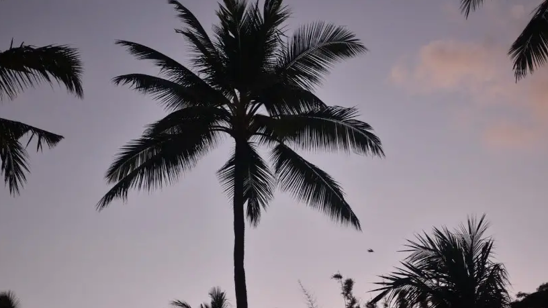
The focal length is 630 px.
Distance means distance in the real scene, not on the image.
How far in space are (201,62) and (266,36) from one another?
1978 mm

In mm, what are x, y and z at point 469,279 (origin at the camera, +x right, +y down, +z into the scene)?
(4070, 2612, 13361)

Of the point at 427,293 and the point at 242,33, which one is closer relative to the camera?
the point at 427,293

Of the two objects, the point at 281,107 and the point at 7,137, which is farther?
the point at 281,107

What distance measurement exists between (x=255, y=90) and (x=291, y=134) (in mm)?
1581

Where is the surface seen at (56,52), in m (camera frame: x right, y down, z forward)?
(-3.62, -1.69, 10.37)

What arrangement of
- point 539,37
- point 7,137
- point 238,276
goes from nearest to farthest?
point 7,137 < point 539,37 < point 238,276

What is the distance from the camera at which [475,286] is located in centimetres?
1330

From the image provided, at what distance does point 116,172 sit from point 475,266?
30.3 ft

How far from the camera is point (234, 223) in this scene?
53.7 feet

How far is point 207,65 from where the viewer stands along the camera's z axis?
17599 mm

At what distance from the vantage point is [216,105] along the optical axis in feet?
57.3

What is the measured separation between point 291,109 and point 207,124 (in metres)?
2.30

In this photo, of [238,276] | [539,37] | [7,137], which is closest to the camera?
[7,137]

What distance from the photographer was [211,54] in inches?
701

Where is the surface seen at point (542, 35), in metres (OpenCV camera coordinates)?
(5.45, -2.41, 12.97)

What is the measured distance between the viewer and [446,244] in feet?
45.5

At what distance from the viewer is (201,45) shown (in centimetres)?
1783

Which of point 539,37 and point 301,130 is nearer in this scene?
point 539,37

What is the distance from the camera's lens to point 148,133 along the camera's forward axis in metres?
16.8

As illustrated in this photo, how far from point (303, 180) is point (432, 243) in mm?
4125

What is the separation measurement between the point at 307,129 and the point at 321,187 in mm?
1593

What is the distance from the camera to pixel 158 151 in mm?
17128
